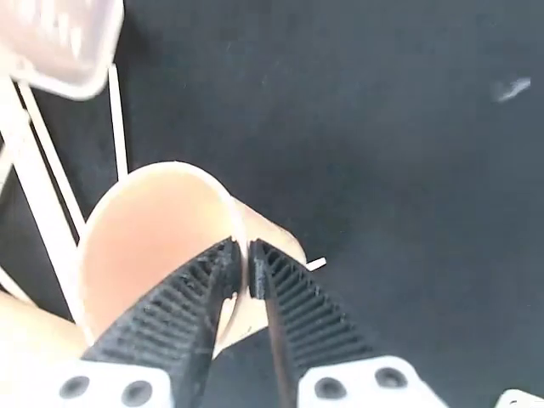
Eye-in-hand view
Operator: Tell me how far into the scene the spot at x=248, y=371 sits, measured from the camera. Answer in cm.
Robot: 25.5cm
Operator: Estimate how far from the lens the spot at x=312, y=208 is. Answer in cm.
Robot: 24.7cm
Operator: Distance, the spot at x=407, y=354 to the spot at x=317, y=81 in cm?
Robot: 19.0cm
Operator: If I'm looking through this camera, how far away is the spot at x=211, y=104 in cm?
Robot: 23.6cm
